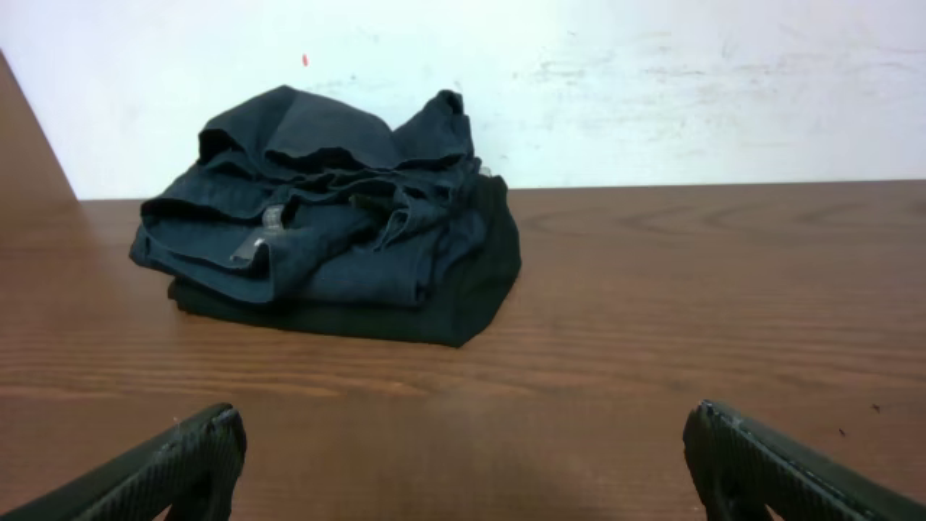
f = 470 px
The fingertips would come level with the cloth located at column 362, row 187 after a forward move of 11.7in.
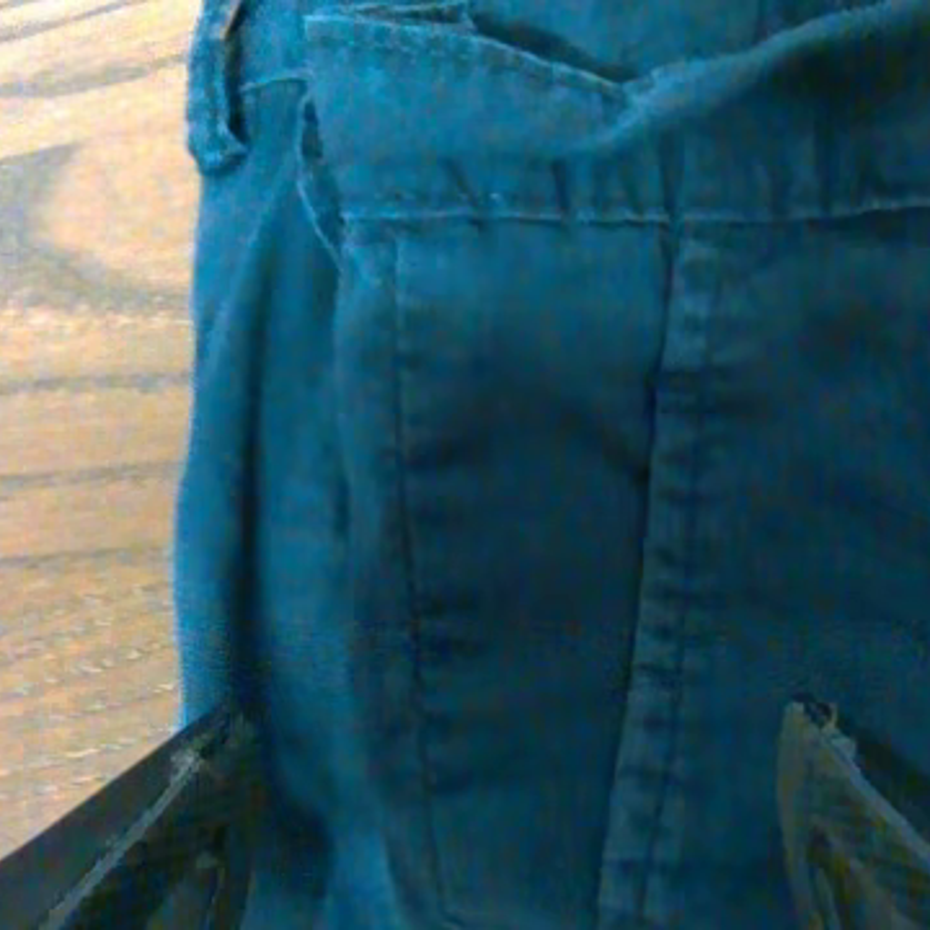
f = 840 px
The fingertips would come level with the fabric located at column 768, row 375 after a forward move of 1.1in.
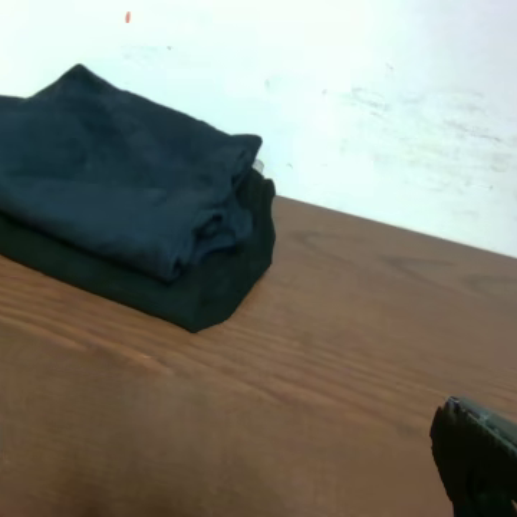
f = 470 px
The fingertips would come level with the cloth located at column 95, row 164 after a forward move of 13.9in.
